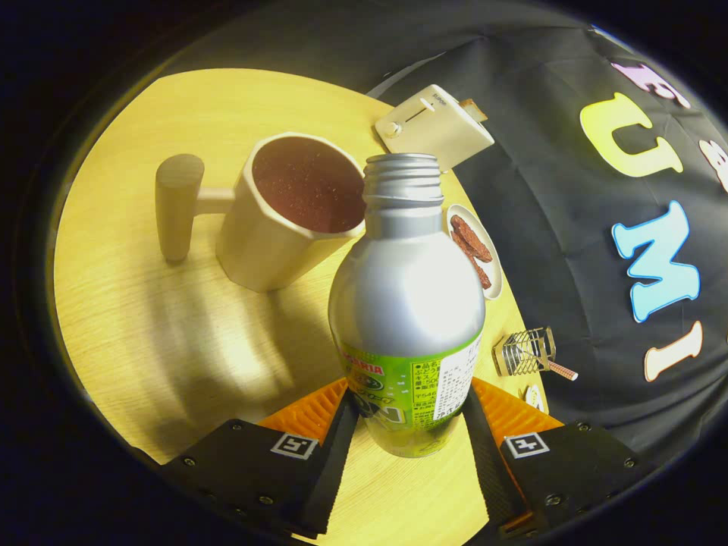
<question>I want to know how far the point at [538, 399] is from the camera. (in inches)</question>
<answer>Approximately 15.4in.</answer>
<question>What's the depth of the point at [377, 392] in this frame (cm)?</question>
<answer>9.1cm.</answer>
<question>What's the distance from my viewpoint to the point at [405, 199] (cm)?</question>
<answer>Approximately 7.5cm.</answer>
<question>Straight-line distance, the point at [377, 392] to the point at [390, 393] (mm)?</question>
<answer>Roughly 6mm.</answer>
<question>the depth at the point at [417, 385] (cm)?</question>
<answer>Around 8.3cm.</answer>
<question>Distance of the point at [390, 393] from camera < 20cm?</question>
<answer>Yes.</answer>
